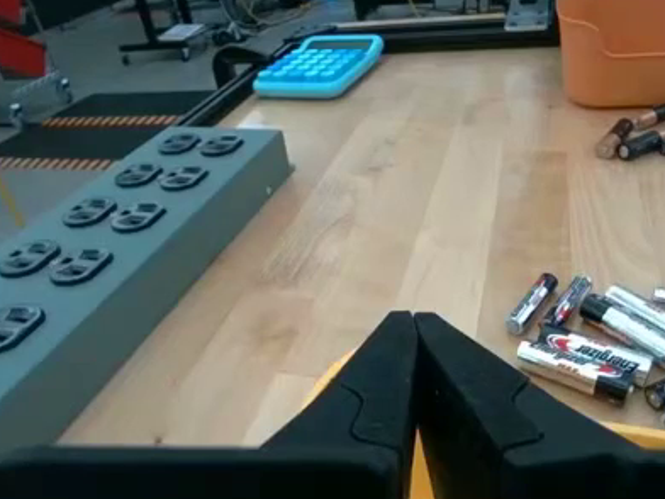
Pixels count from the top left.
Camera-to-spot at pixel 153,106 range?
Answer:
3474 mm
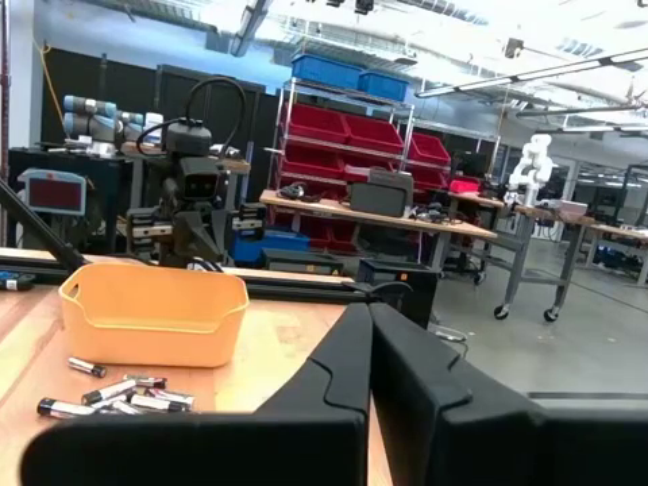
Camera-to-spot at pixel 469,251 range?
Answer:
4220 mm
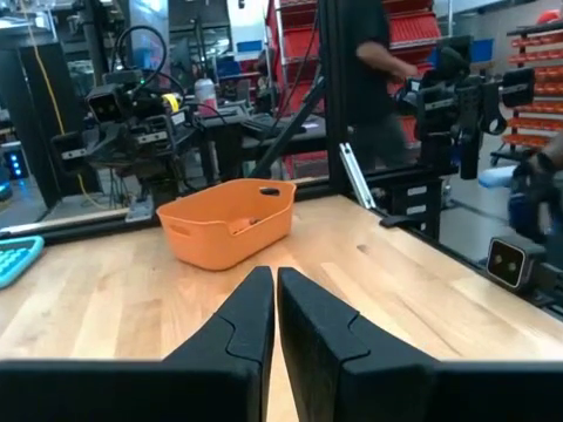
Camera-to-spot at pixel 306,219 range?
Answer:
685 mm
